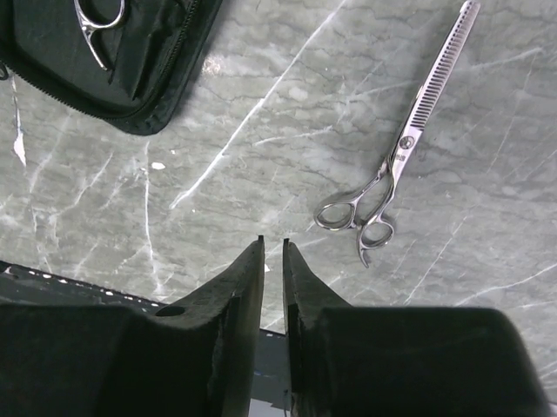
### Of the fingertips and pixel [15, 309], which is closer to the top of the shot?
the fingertips

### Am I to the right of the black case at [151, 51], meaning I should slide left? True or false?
true

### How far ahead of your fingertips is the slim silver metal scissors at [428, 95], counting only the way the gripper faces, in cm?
approximately 8 cm

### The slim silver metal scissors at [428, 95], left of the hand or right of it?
right

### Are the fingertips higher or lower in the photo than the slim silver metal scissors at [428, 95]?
lower

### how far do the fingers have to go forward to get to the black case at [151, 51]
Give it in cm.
approximately 8 cm

